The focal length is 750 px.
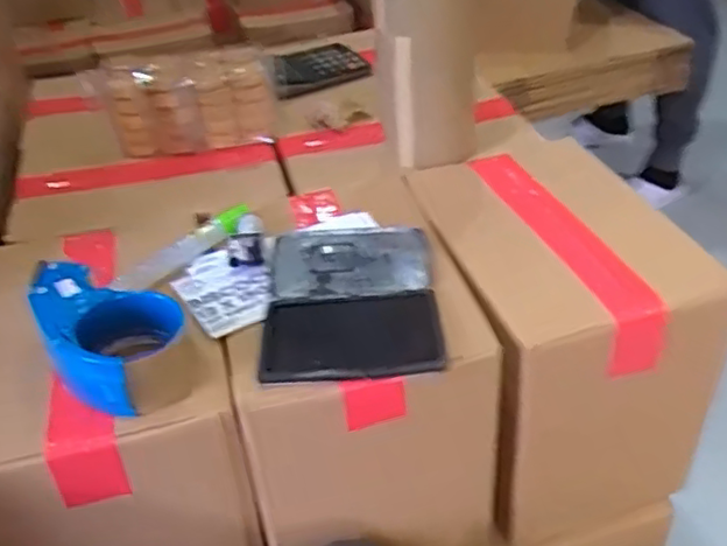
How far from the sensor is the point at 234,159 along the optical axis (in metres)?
0.830

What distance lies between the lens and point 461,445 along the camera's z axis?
648mm

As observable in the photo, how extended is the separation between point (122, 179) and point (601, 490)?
59.3 centimetres

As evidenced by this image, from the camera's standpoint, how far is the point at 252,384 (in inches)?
21.69

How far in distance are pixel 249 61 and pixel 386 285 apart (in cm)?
31.9

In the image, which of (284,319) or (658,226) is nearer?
(284,319)

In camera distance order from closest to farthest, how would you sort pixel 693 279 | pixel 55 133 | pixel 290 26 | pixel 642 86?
pixel 693 279, pixel 55 133, pixel 642 86, pixel 290 26

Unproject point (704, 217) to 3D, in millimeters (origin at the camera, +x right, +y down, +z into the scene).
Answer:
(817, -133, 1806)

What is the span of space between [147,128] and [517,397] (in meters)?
0.486

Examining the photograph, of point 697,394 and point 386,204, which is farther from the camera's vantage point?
point 386,204

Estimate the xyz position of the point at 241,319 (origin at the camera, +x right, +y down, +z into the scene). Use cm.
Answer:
(-9.9, 3.8, 61.5)

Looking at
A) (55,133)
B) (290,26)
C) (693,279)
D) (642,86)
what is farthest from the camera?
(290,26)

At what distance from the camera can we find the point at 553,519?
73.9 cm

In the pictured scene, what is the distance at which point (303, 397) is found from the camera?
549 millimetres

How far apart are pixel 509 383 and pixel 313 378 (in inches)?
6.66

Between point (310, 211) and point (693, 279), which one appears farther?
point (310, 211)

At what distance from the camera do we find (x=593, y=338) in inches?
23.10

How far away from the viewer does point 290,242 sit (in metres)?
0.691

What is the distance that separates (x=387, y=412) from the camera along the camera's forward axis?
1.931 ft

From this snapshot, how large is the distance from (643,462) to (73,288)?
1.787ft

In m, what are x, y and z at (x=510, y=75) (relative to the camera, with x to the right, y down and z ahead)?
(0.276, -0.370, 1.409)

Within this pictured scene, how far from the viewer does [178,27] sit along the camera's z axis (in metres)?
1.832

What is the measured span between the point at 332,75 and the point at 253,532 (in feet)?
1.893
